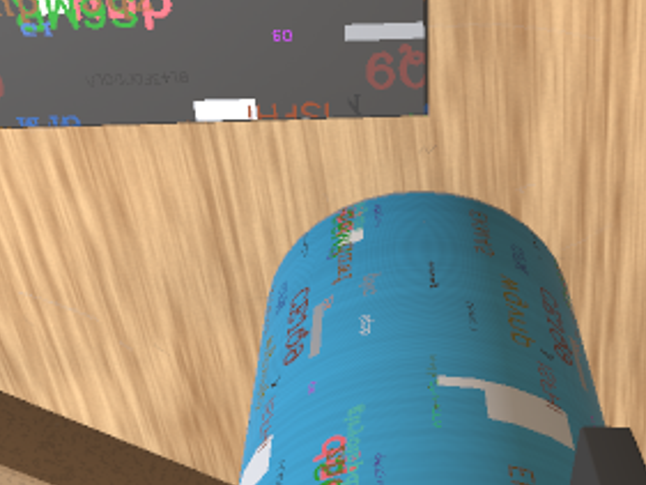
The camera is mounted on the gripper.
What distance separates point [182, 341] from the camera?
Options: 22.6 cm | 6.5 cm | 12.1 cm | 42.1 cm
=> 22.6 cm
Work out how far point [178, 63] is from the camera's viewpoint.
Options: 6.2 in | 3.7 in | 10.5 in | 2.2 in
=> 6.2 in
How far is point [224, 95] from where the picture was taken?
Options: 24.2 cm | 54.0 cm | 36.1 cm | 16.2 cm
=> 16.2 cm
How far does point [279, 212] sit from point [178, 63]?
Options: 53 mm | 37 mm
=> 53 mm
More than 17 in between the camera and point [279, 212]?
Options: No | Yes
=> No
